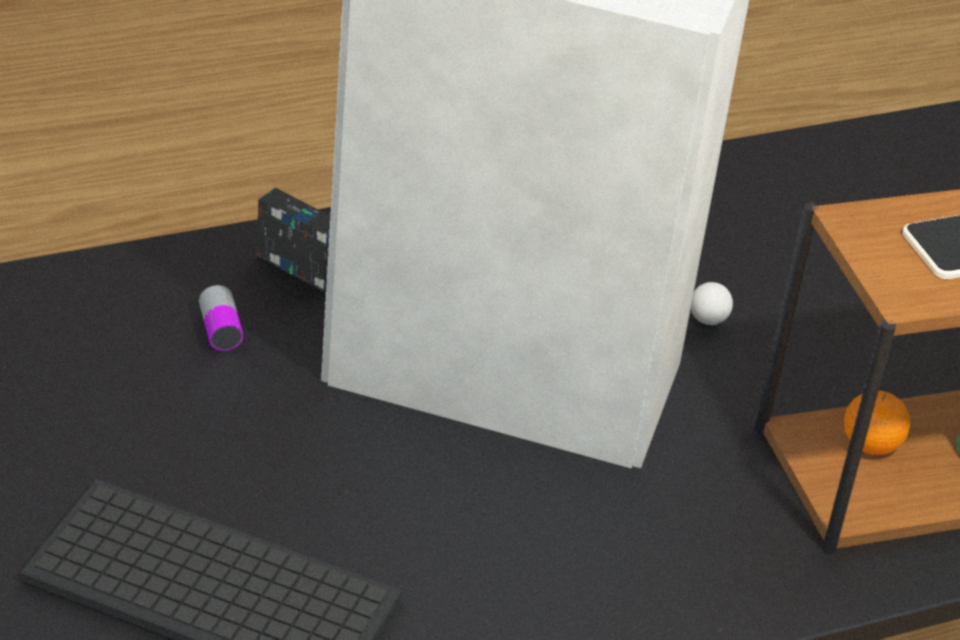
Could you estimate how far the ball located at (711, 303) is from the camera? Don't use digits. Seven feet
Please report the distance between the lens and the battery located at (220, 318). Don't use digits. Seven feet
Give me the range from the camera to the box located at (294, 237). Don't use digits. Seven feet
